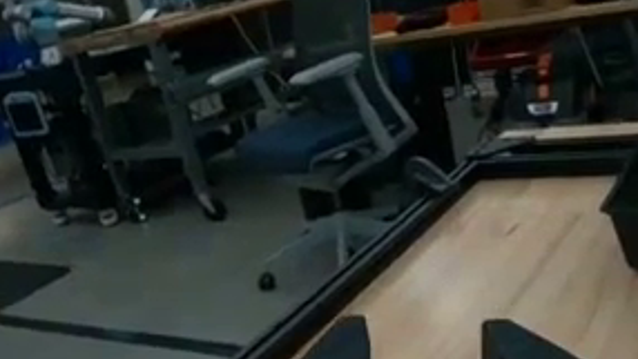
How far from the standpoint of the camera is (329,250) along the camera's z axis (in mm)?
2935

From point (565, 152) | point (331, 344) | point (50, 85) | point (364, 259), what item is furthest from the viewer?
point (50, 85)

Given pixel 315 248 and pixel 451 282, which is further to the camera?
pixel 315 248

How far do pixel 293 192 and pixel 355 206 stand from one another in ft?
3.112

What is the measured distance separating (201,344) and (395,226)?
1893mm

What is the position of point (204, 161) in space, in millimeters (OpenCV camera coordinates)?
(-612, -90, 4030)

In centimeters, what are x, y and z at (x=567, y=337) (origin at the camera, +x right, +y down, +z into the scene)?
(15.5, 9.8, 43.0)

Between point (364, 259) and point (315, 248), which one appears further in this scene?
point (315, 248)

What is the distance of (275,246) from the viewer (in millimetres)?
3163

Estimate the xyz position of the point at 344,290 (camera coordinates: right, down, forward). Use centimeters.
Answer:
(2.1, 8.7, 55.8)

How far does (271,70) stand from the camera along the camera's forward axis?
9.754 ft

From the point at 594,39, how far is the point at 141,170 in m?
2.476

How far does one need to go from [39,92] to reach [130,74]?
474mm

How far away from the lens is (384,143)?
2449mm

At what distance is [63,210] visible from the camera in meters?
4.314

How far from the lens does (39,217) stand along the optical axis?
453.7 centimetres

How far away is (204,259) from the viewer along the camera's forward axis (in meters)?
3.209

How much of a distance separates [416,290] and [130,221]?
3642 mm

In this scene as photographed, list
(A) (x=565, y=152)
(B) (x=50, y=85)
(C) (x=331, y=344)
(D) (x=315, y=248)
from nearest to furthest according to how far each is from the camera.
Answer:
(C) (x=331, y=344)
(A) (x=565, y=152)
(D) (x=315, y=248)
(B) (x=50, y=85)

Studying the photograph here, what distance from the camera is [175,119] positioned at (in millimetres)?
3588

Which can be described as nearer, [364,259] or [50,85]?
[364,259]

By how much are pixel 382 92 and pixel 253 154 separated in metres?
0.512

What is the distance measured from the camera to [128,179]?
4015mm
